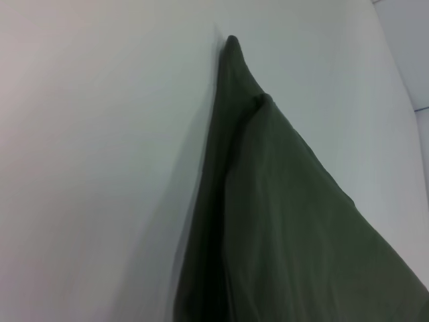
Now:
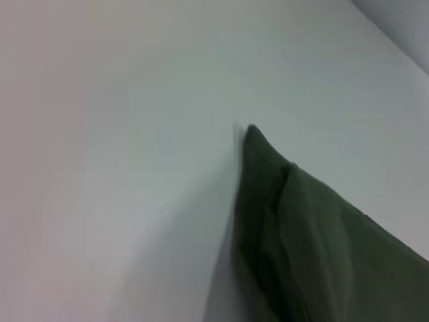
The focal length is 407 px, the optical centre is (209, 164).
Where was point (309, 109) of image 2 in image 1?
out of view
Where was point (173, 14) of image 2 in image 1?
out of view
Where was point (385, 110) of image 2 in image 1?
out of view
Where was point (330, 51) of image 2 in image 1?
out of view
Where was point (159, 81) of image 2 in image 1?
out of view
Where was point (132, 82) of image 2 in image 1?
out of view
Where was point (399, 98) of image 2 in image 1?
out of view
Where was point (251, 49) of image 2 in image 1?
out of view
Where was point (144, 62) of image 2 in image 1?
out of view
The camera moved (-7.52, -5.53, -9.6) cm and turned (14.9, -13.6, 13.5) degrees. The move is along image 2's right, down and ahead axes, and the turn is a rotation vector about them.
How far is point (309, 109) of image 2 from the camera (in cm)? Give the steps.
In image 1: out of view, so can't triangulate
Depth: about 44.9 cm
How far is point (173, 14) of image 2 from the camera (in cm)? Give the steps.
In image 1: out of view, so can't triangulate
Depth: about 37.9 cm
